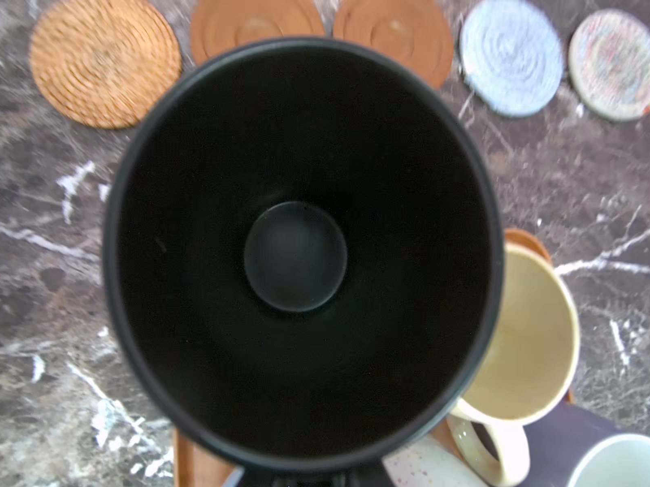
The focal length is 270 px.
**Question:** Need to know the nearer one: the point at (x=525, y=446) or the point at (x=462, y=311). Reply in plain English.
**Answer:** Of the point at (x=525, y=446) and the point at (x=462, y=311), the shallower in depth is the point at (x=462, y=311).

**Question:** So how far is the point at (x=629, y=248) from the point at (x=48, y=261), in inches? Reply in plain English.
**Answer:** The point at (x=48, y=261) lies at a distance from the point at (x=629, y=248) of about 19.5 inches.

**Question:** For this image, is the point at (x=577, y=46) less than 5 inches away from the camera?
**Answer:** No.

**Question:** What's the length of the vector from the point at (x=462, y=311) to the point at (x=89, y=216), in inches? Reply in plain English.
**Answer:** The estimated distance from the point at (x=89, y=216) to the point at (x=462, y=311) is 9.7 inches.

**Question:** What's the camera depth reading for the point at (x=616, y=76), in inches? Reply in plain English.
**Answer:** The point at (x=616, y=76) is at a depth of 11.1 inches.

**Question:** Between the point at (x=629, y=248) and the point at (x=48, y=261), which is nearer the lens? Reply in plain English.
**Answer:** Between the point at (x=48, y=261) and the point at (x=629, y=248), the one closer to the camera is the point at (x=48, y=261).

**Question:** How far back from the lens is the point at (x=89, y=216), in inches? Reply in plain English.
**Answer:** In camera coordinates, the point at (x=89, y=216) has a depth of 7.7 inches.

